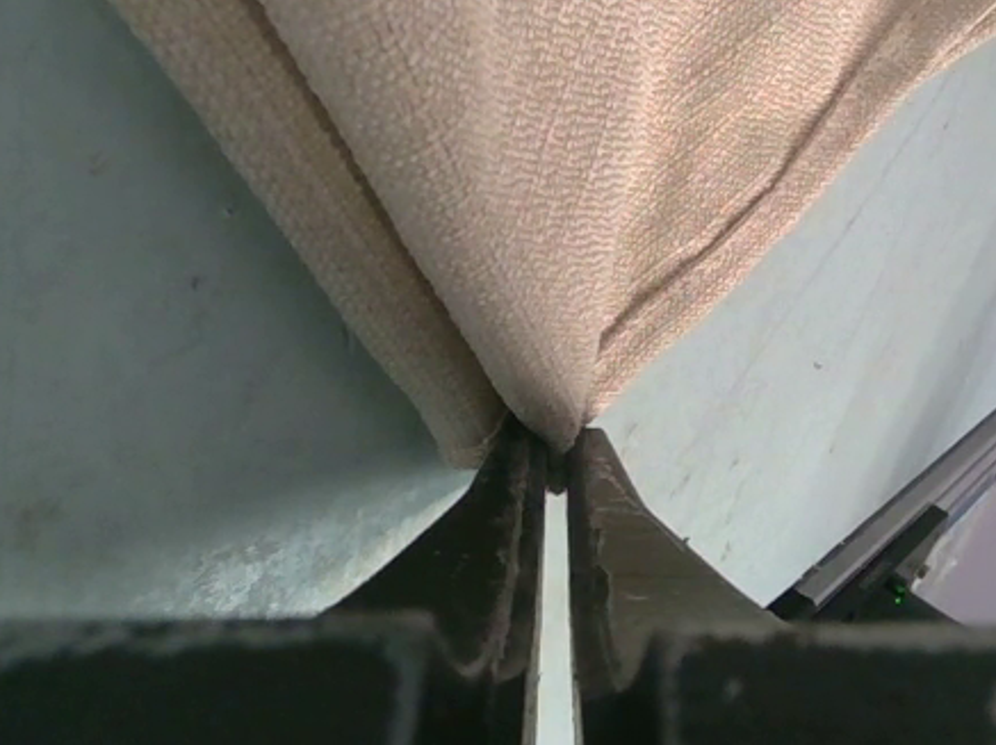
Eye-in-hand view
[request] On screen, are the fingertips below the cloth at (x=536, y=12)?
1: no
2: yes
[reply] 2
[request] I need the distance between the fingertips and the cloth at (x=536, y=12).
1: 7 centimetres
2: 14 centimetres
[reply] 1
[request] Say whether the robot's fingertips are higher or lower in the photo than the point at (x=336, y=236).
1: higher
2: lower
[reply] 2
